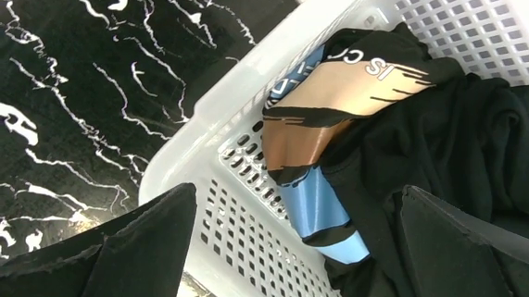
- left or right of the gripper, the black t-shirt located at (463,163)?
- right
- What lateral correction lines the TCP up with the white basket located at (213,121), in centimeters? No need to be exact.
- 4 cm to the left
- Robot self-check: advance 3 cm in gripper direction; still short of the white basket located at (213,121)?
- yep
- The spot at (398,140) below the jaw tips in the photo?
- nope
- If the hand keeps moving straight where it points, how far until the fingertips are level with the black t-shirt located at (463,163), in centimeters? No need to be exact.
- 7 cm
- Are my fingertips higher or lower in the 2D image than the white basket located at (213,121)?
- lower
